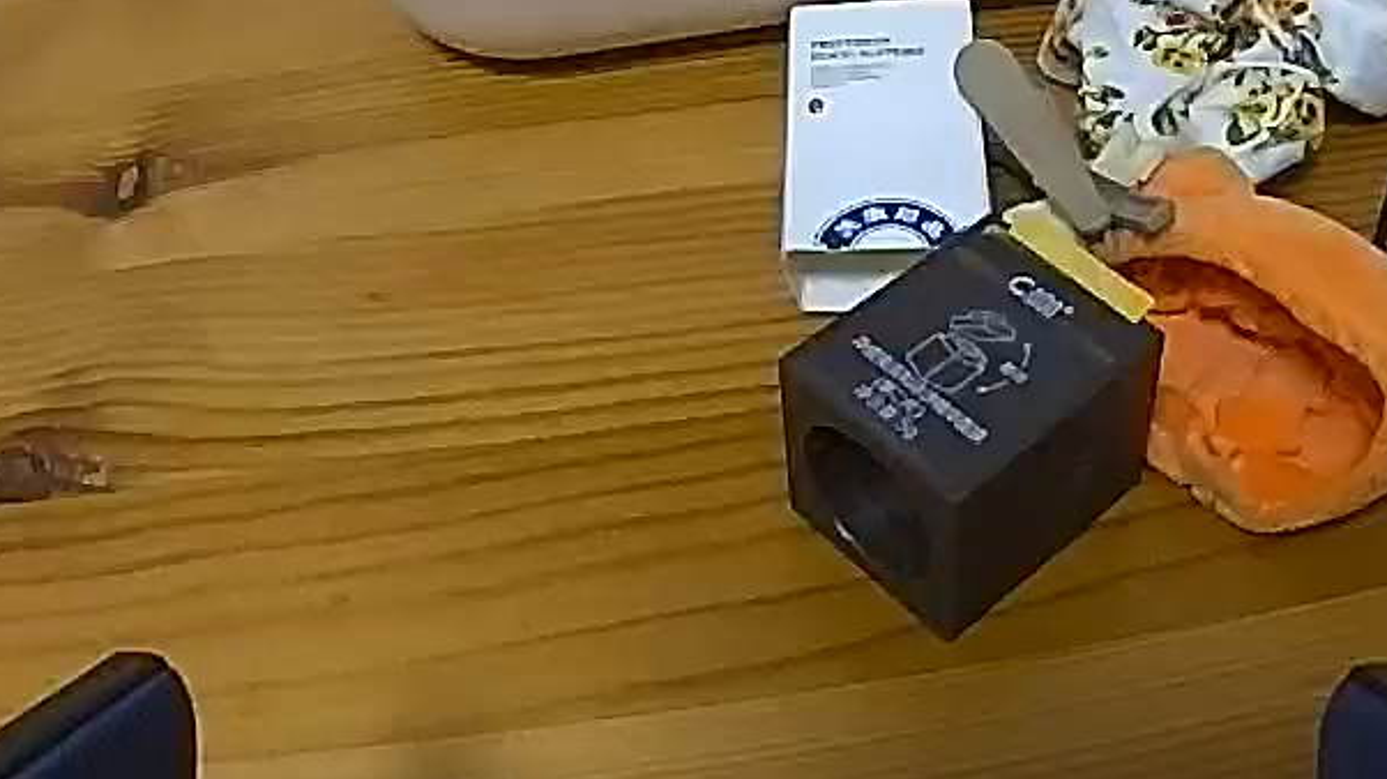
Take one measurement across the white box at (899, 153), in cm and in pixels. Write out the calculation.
Physical span ≈ 3.1 cm
Edge pixels: (787, 159), (985, 150)
Span in the image = √((985 - 787)² + (159 - 150)²) = 198 px
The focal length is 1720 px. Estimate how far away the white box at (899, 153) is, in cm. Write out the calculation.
Depth = focal length · physical span / span in the image = 1720 · 3.1 / 198 = 26.9 cm
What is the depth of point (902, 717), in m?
0.217
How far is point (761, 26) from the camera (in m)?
0.312
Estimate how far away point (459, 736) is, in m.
0.218
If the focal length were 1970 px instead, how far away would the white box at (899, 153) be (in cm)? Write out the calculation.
Depth = focal length · physical span / span in the image = 1970 · 3.1 / 198 = 30.8 cm
